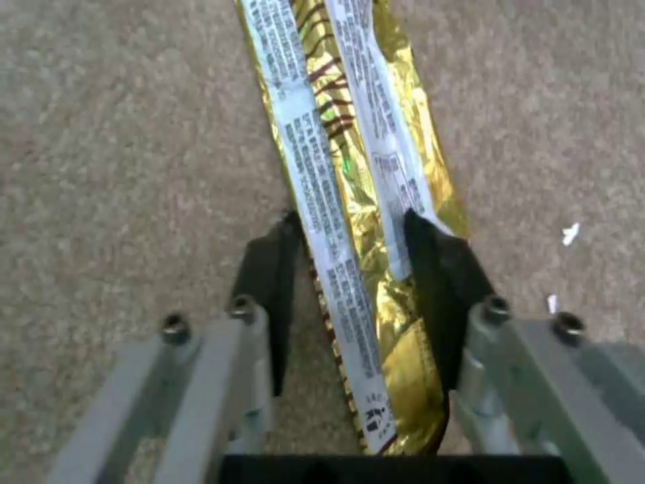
- point (522,262) depth (from camera): 15 centimeters.
- proximity winner point (205,37) vs point (485,25): Point (205,37).
- range to the wrapper near (350,168): 12 centimeters.
- farther of point (344,320) and point (287,300): Point (344,320).
- point (21,173) observed depth: 10 centimeters.
- depth at point (631,50): 19 centimeters.
